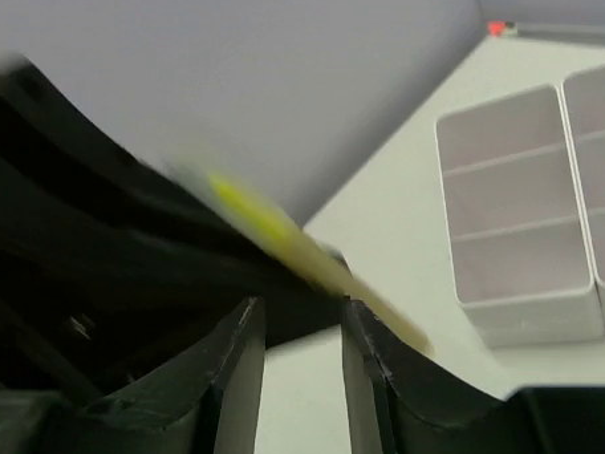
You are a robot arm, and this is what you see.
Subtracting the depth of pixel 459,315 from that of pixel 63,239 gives -323 mm.
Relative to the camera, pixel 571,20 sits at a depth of 616 mm.
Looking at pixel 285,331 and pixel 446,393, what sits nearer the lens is pixel 446,393.
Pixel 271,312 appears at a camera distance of 157 mm.
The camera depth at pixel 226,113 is 581 mm.
